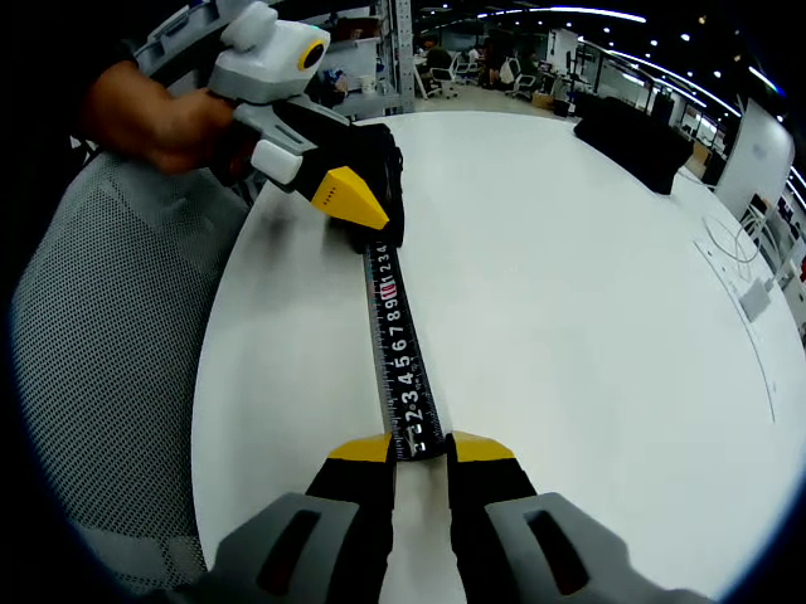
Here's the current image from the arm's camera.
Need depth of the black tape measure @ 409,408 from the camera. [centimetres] Roughly 12.1 cm from the viewpoint.
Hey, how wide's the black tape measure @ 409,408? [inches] Somewhere near 0.9 in.
